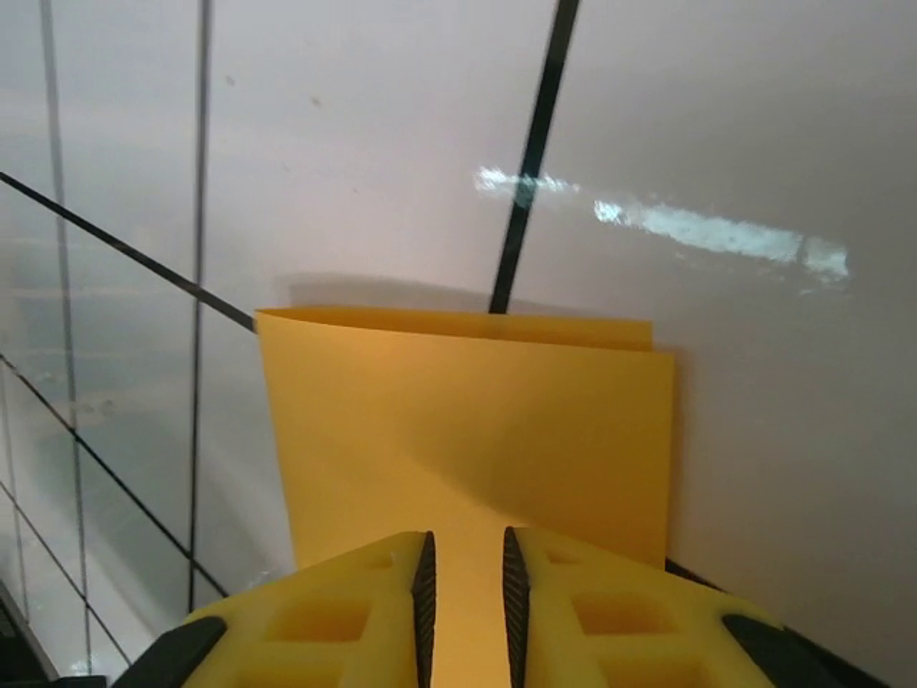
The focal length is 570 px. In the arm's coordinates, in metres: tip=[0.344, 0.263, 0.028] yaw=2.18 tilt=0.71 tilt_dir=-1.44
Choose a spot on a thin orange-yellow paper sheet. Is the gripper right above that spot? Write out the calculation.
Thin orange-yellow paper sheet: pixel (463, 426)
Going straight down, the gripper lands at: (512, 529)
Offset right in the image ~ -0.009 m
Offset up in the image ~ 0.019 m
Image right, in the arm's axes = (cos(yaw), sin(yaw)) = (cos(2.18), sin(2.18)) = (-0.572, 0.820)
Image up, in the arm's axes = (-sin(yaw), cos(yaw)) = (-0.820, -0.572)
Move = offset right * image right + offset up * image up = -0.009 * (-0.572, 0.820) + 0.019 * (-0.820, -0.572) = (-0.010, -0.018) m
Goal = tip + move = (0.344, 0.263) + (-0.010, -0.018) = (0.334, 0.245) m
Distance to move = sqrt((-0.010)**2 + (-0.018)**2) = 0.021 m
Lined up (within 0.02 m)? 0.021 >= 0.02, so no
